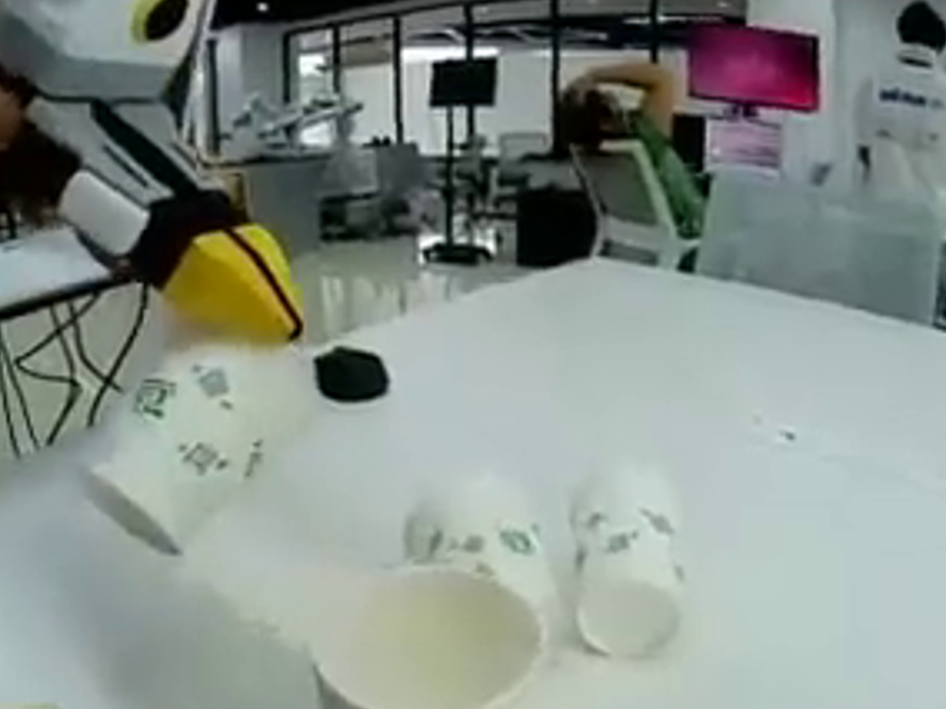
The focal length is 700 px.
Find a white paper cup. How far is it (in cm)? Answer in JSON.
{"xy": [198, 427], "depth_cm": 23.7}
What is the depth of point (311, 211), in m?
5.222
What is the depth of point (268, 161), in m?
4.885
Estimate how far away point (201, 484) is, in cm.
23.8
